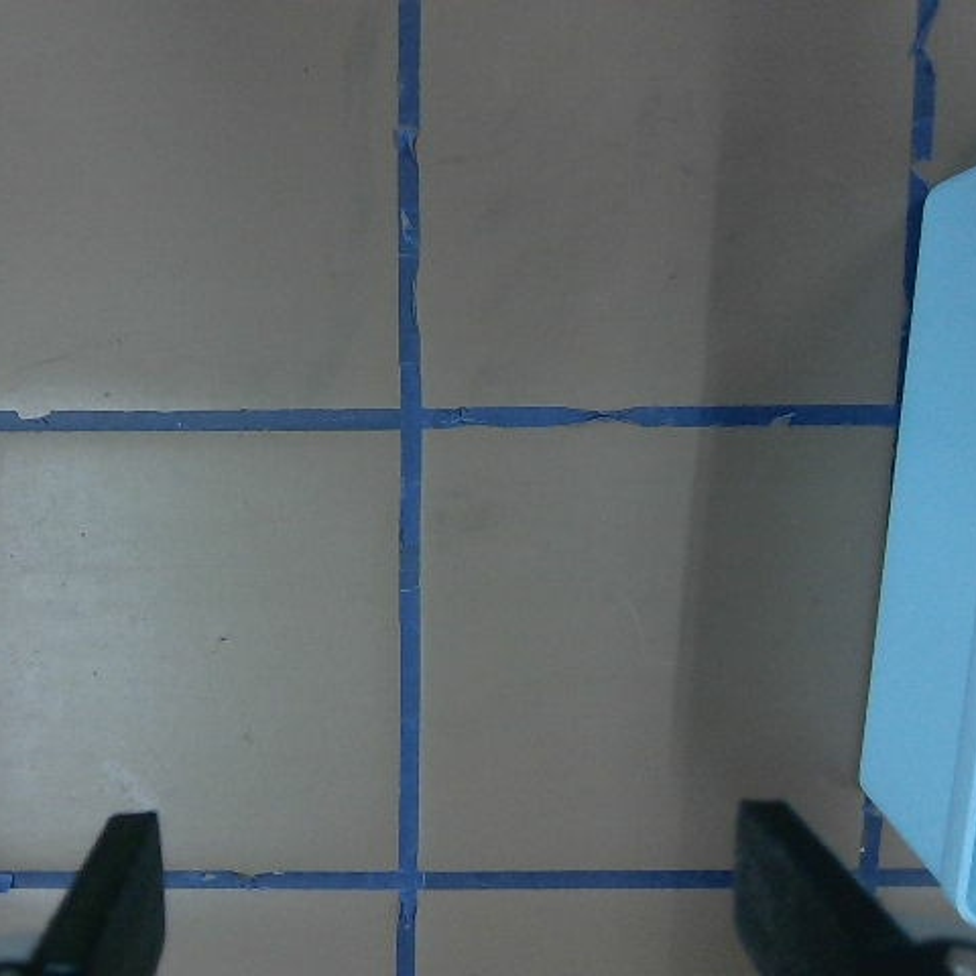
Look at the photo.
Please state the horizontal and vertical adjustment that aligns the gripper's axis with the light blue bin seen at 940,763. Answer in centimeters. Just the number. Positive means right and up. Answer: [+22.6, -8.4]
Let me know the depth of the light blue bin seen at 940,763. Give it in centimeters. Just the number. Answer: 39.6
